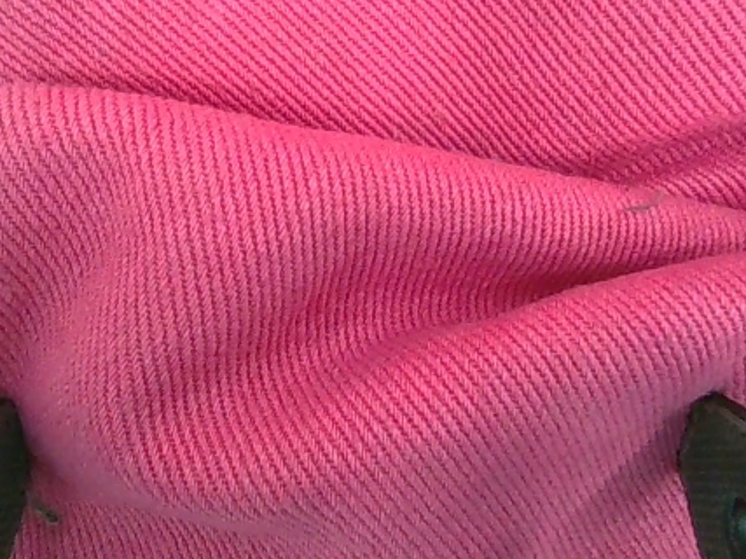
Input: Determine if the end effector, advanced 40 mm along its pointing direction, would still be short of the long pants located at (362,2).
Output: no
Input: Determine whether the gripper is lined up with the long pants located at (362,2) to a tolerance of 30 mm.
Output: no
